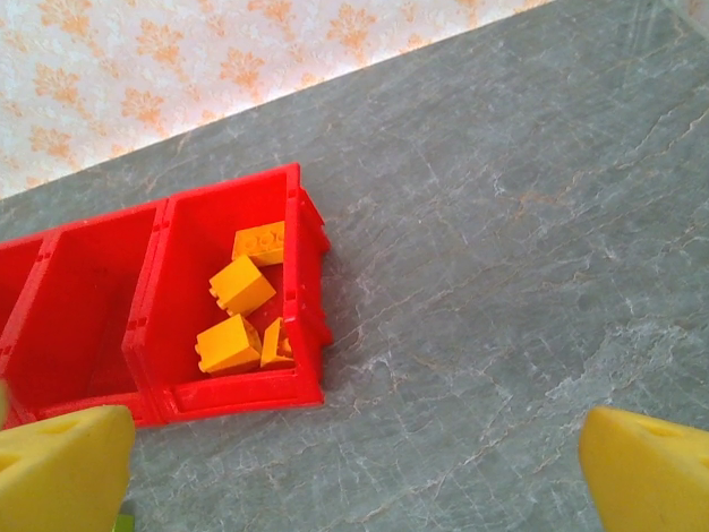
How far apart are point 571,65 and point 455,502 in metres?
0.411

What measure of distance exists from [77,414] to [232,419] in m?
0.273

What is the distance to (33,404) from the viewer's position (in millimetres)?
342

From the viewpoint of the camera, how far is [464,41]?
50.3cm

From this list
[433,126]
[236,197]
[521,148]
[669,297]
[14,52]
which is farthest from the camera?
[14,52]

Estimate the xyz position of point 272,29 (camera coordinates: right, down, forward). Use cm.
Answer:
(-9.6, -27.5, 51.1)

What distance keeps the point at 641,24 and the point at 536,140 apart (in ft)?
0.597

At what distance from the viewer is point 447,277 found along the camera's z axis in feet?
1.149

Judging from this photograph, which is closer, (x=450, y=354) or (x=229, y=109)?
(x=450, y=354)

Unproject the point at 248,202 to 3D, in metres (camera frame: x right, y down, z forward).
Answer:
(-0.090, -0.055, 0.377)

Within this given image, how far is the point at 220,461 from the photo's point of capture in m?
0.326

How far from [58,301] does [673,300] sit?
0.479 metres

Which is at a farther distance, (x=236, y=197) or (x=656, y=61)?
(x=656, y=61)

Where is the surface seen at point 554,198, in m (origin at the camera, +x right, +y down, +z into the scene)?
(0.163, -0.055, 0.359)

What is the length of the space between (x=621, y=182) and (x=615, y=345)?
140mm

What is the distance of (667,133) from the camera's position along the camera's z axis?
0.361 m

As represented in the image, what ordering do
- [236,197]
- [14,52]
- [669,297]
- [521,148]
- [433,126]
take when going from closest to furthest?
1. [669,297]
2. [236,197]
3. [521,148]
4. [433,126]
5. [14,52]

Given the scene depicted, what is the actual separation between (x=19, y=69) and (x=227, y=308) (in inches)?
16.39

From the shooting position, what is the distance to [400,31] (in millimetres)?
528

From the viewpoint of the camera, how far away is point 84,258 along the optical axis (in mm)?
417

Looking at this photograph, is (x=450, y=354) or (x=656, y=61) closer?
(x=450, y=354)

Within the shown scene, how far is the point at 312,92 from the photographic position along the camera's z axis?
1.764 feet

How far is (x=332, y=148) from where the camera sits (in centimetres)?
47.0
